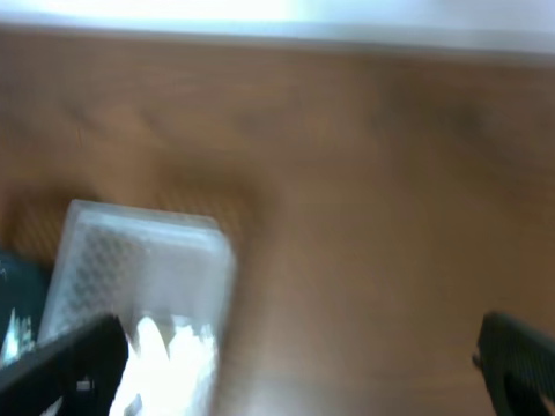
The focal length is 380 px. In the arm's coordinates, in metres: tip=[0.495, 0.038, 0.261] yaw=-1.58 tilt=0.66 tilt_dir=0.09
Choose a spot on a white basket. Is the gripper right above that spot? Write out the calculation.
White basket: at (137, 260)
Spot straight below the gripper: (318, 307)
Gap right in the picture ≈ -0.185 m
Gap up in the picture ≈ 0.044 m
Picture right, in the arm's axes = (cos(yaw), sin(yaw)) = (cos(-1.58), sin(-1.58)) = (-0.009, -1.000)
Picture up, in the arm's axes = (-sin(yaw), cos(yaw)) = (1.000, -0.009)
Move = gap right × picture right + gap up × picture up = -0.185 × (-0.009, -1.000) + 0.044 × (1.000, -0.009) = (0.046, 0.185) m
Goal = tip + move = (0.495, 0.038) + (0.046, 0.185) = (0.541, 0.223) m
Length of the move = √(0.046² + 0.185²) = 0.191 m
Lined up (within 0.02 m)? 0.191 ≥ 0.02, so no
